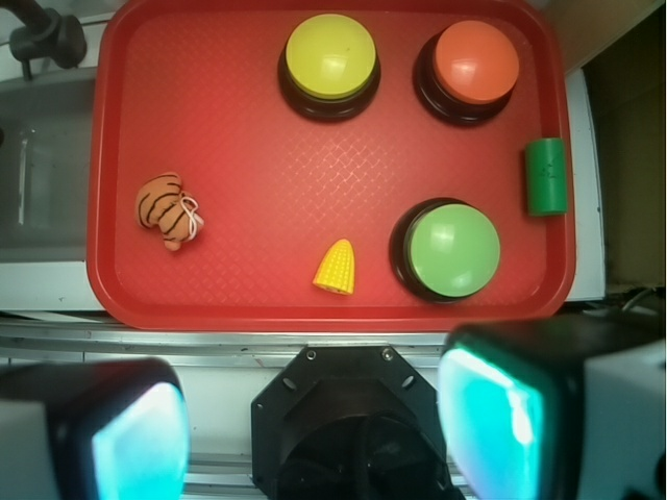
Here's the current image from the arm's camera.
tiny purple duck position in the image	no tiny purple duck in view
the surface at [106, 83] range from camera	28.1 centimeters
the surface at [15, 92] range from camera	29.1 centimeters
